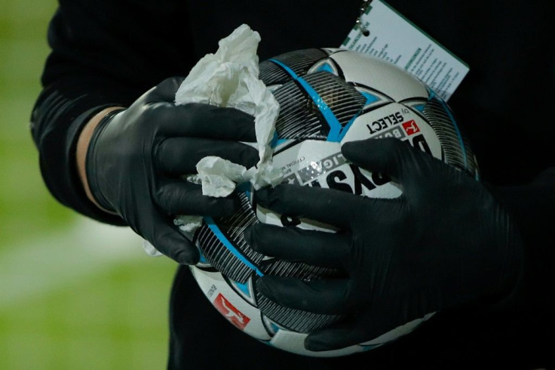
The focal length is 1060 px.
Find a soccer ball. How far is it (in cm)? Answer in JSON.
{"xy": [317, 159], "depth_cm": 74.3}
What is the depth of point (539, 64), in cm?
86.4
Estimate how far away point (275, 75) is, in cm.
78.2
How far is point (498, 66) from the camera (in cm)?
86.7
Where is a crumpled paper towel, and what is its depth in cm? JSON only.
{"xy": [238, 94], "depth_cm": 76.4}
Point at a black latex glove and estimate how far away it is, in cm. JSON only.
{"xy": [390, 245], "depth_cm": 72.5}
